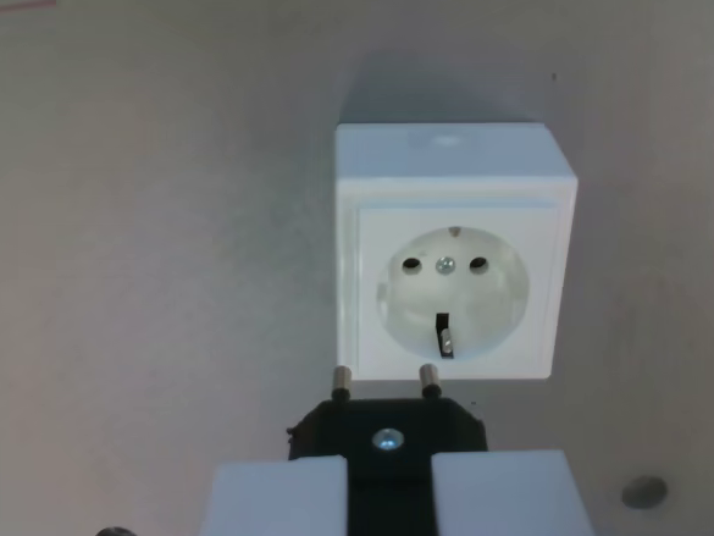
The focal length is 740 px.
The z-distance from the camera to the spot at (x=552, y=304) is 196 mm.
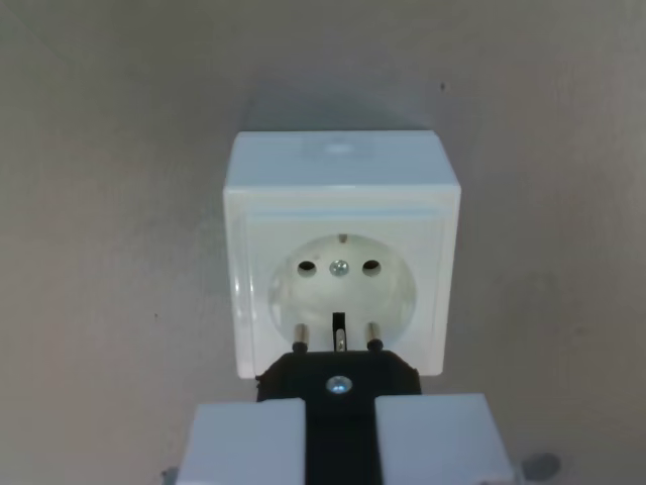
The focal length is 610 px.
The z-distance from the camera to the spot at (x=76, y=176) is 201 mm.
